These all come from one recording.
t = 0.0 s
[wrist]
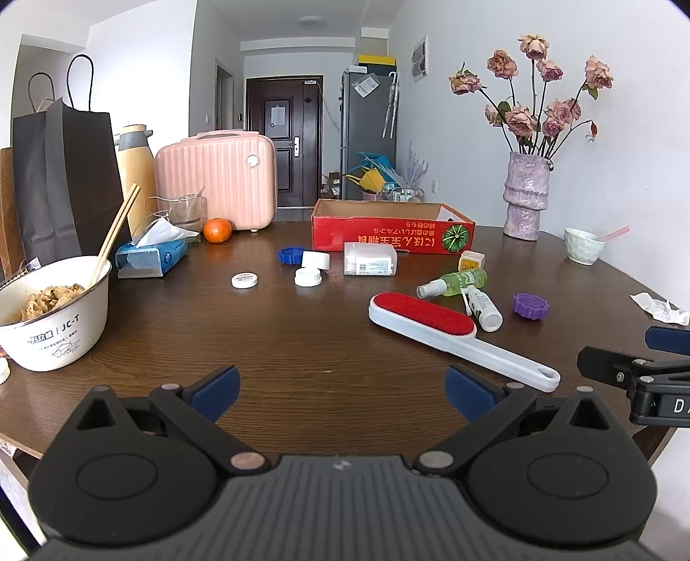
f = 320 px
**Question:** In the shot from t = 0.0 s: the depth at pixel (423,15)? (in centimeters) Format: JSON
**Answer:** {"estimate_cm": 178.3}

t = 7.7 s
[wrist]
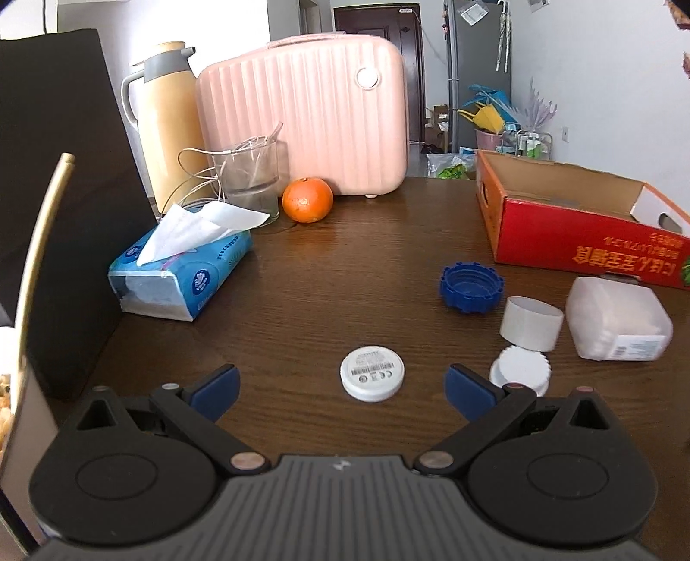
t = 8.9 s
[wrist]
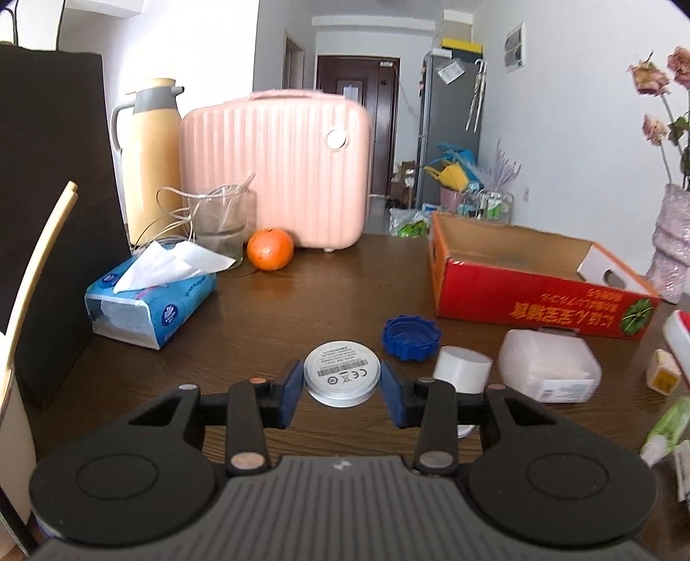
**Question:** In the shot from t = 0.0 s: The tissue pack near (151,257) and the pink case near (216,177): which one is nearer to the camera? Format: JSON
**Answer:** {"estimate": "tissue pack"}

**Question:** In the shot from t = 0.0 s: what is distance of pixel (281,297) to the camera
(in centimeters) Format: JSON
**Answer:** {"estimate_cm": 43.9}

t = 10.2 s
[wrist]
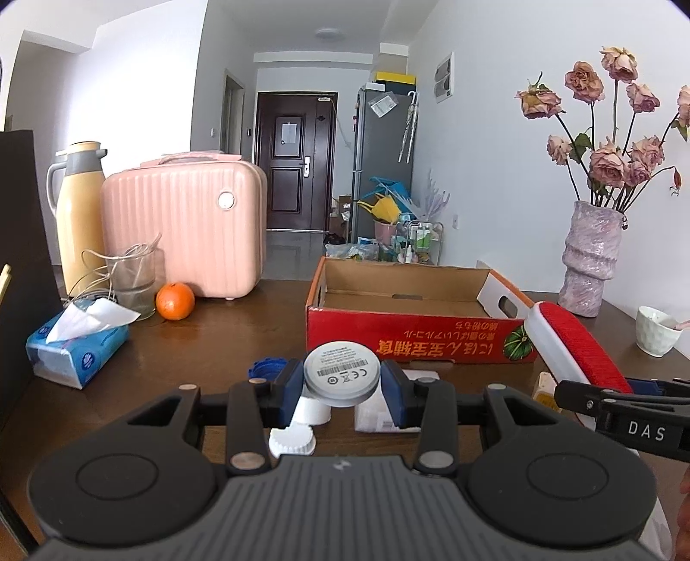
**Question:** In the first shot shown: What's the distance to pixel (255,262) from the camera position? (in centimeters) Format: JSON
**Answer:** {"estimate_cm": 55.8}

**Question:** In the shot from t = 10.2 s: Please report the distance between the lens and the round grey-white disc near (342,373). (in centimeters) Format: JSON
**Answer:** {"estimate_cm": 13.5}

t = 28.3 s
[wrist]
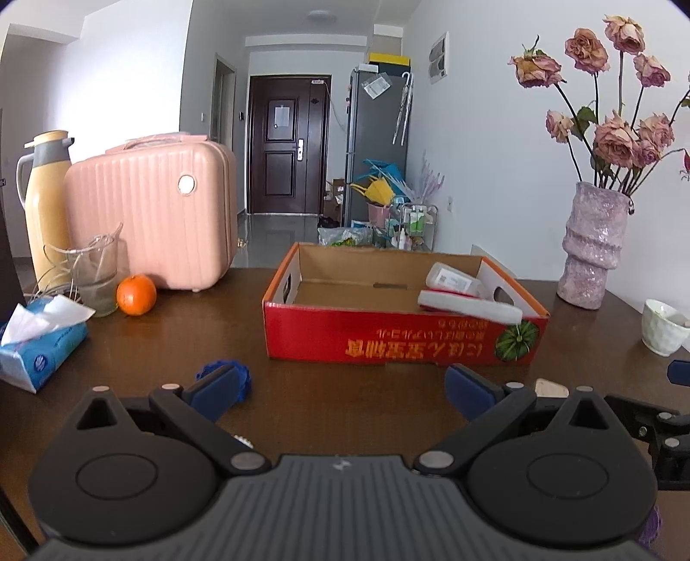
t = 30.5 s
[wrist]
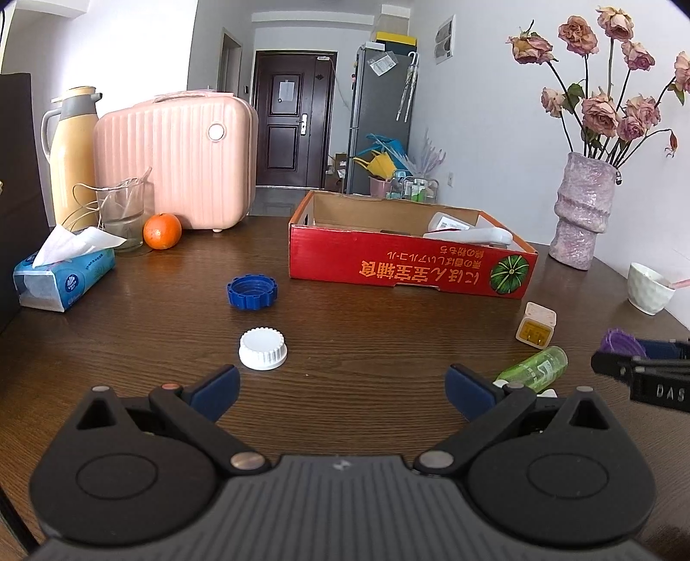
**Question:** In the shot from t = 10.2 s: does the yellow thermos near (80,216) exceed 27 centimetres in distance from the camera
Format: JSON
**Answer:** {"estimate": true}

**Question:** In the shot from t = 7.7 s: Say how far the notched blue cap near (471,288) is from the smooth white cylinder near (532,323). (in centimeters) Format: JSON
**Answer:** {"estimate_cm": 7.2}

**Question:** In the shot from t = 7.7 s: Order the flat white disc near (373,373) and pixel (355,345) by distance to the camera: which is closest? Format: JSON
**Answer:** {"estimate": "flat white disc near (373,373)"}

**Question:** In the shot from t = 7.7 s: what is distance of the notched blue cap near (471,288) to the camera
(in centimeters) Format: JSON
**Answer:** {"estimate_cm": 24.6}

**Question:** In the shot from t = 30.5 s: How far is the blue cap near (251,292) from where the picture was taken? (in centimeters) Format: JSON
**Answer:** {"estimate_cm": 33.5}

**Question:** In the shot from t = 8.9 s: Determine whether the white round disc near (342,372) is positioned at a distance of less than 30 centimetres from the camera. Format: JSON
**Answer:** {"estimate": true}

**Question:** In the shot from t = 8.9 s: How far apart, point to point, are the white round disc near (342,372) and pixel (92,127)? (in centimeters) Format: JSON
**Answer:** {"estimate_cm": 37.8}

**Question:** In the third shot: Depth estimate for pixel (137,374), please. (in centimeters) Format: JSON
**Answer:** {"estimate_cm": 23.3}

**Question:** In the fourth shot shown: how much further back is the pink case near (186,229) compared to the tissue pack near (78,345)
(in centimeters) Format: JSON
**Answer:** {"estimate_cm": 19.7}

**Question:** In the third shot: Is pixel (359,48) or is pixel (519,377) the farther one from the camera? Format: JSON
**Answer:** {"estimate": "pixel (359,48)"}

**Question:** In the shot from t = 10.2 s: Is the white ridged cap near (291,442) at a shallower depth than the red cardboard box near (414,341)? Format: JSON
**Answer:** {"estimate": true}

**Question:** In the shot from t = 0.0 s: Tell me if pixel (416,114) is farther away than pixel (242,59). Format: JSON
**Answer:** {"estimate": false}

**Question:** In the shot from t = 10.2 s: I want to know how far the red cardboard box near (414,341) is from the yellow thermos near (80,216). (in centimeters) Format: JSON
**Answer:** {"estimate_cm": 61.4}

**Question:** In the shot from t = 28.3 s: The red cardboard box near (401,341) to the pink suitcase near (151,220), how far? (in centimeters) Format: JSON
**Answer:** {"estimate_cm": 38.6}

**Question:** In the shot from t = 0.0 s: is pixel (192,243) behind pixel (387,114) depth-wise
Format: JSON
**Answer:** {"estimate": false}

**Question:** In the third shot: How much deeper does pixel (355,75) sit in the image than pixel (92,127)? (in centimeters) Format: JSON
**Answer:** {"estimate_cm": 356.4}

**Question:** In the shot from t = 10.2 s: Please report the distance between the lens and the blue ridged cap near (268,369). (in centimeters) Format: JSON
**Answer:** {"estimate_cm": 34.4}

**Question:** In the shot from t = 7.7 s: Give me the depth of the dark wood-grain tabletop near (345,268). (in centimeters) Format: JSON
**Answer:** {"estimate_cm": 30.8}

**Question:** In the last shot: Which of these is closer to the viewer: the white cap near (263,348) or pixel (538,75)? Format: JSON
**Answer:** {"estimate": "white cap near (263,348)"}

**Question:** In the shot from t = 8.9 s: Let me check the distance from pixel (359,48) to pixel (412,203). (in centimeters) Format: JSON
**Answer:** {"estimate_cm": 249.0}

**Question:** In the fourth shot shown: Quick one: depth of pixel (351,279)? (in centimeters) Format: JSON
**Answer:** {"estimate_cm": 58.2}

